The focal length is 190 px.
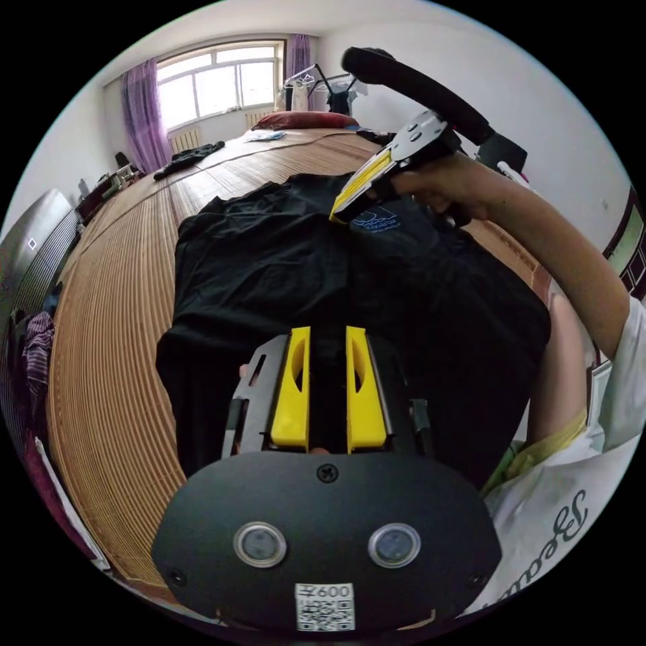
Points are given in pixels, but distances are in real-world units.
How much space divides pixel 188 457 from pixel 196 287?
219mm

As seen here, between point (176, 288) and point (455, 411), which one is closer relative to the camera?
point (455, 411)

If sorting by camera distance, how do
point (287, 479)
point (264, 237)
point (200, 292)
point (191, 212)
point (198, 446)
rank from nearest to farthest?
point (287, 479), point (198, 446), point (200, 292), point (264, 237), point (191, 212)

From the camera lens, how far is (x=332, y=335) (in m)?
0.21

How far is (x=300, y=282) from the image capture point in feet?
0.80

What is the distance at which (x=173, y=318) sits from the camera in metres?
0.21

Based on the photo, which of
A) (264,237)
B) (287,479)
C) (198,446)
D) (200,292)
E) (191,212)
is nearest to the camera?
(287,479)

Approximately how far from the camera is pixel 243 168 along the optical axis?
494mm

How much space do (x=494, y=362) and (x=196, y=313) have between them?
409mm

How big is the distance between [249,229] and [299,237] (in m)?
0.09

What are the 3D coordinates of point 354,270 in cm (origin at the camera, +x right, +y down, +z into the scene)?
(4.0, -8.4, 25.8)

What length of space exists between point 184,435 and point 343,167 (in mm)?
795

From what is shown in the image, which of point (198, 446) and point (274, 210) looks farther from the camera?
point (274, 210)

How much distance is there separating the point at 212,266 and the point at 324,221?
0.20 m

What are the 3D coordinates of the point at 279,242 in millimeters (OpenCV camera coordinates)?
(-73, -136, 274)

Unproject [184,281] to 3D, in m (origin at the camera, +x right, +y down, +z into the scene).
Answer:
(-0.217, -0.073, 0.235)

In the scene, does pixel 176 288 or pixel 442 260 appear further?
pixel 442 260

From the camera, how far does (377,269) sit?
0.26 metres

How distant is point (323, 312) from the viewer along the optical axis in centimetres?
22.4

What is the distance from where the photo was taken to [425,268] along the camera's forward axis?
0.27m

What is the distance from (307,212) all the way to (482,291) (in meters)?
0.35

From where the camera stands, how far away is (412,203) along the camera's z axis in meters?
0.37

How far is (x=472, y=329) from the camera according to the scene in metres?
0.23
